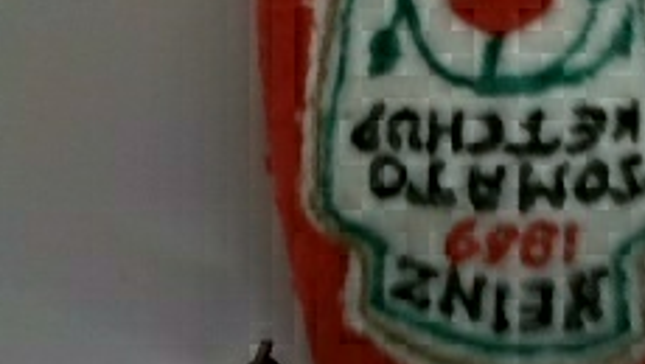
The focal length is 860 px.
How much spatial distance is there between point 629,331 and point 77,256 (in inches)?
4.32

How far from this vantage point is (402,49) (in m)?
0.143

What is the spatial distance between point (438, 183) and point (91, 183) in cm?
7.9

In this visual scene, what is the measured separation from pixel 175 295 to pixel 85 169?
0.033 m

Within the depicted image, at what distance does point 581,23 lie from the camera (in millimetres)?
142

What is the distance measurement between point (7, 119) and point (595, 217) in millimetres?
120

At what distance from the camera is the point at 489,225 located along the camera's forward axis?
0.145 meters

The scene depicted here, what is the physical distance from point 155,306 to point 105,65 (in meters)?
0.052

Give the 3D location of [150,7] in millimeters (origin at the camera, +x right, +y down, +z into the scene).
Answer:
(-37, -37, 187)

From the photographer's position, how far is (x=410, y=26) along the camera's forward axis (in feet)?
0.469

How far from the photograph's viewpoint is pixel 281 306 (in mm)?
182

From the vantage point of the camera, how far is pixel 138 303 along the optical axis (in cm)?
18.1

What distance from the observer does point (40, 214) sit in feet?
0.599

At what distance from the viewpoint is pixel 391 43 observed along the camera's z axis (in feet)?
0.470

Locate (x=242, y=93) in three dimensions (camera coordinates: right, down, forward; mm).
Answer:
(-17, -19, 186)

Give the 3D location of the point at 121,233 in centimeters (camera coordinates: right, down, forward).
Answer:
(-4.2, 1.1, 18.3)

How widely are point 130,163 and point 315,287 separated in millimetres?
56

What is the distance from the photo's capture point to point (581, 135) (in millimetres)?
143
